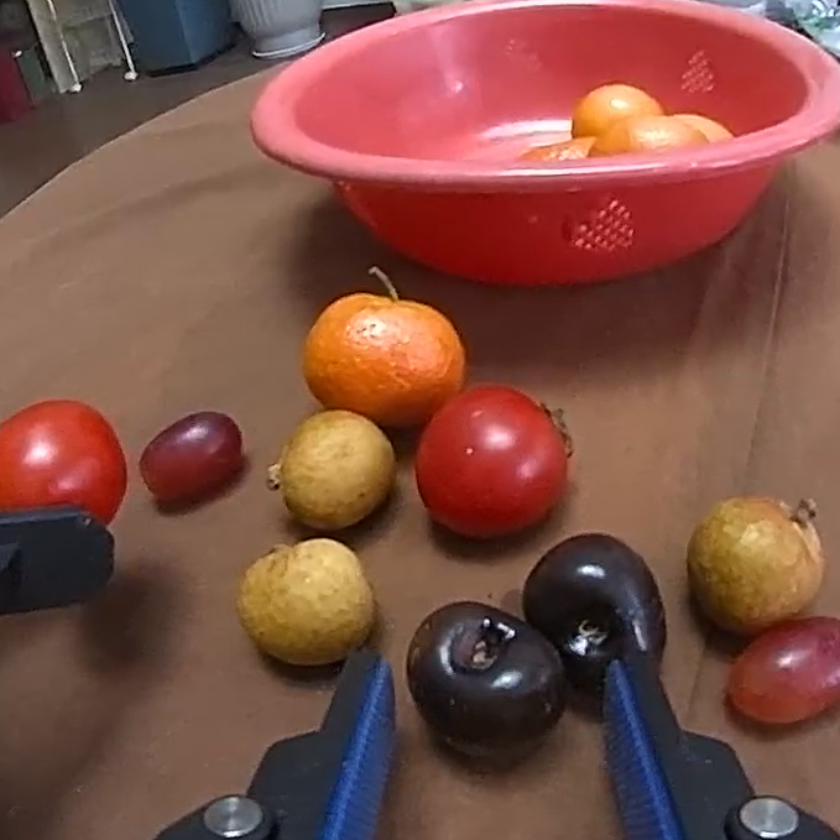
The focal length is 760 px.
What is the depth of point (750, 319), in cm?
21.0
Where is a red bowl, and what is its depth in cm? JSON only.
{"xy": [421, 113], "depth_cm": 28.5}
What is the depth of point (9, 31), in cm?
222.7
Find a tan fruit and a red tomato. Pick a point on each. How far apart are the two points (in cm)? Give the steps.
Tan fruit: at (304, 605), depth ≈ 13.9 cm
Red tomato: at (57, 454), depth ≈ 12.8 cm
Gap across the image ≈ 5.6 cm
Depth gap = 13.9 - 12.8 = 1.1 cm
Total distance = sqrt(gap across the image^2 + depth gap^2) = sqrt(5.6^2 + 1.1^2) = 5.7 cm
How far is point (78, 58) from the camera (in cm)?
228.8
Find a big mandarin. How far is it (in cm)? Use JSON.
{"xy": [386, 359], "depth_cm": 17.1}
